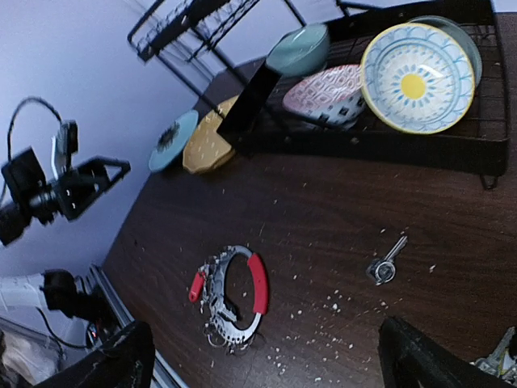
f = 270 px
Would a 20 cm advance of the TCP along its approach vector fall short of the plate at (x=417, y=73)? yes
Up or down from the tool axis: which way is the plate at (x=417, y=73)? up
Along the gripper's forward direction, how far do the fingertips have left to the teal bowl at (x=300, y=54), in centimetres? 38.7 cm
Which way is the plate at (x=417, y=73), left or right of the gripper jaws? right
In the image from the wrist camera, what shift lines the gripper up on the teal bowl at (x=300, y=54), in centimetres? right: 6.0 cm, up: 13.0 cm
